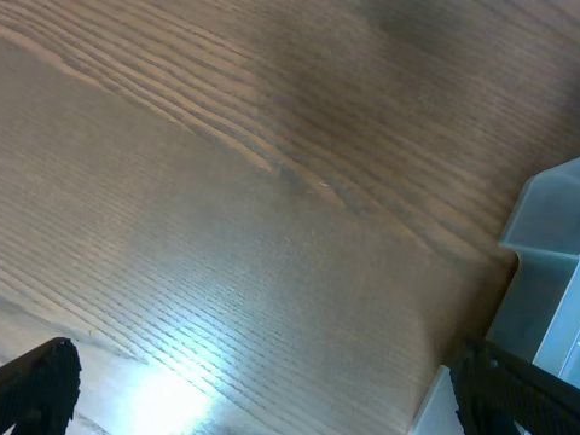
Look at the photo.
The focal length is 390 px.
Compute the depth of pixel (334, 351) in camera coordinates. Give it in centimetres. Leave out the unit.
31.0

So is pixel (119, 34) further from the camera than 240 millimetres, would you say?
Yes

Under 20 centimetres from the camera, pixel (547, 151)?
No

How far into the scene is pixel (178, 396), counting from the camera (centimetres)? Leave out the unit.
30.2

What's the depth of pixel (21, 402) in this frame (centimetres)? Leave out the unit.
7.3

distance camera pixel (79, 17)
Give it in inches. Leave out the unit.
12.2

